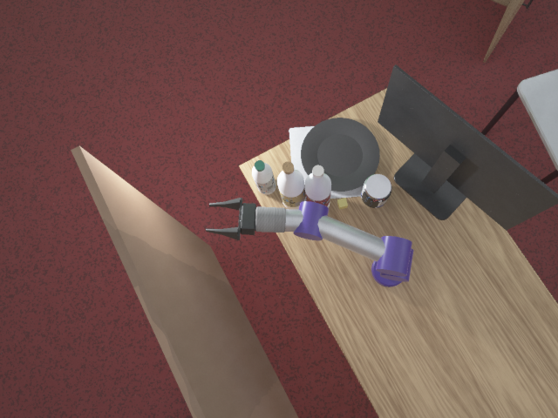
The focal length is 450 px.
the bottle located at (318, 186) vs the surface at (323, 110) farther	surface at (323, 110)
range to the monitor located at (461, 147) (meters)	1.13
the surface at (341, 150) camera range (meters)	1.48
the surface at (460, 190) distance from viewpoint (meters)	1.31
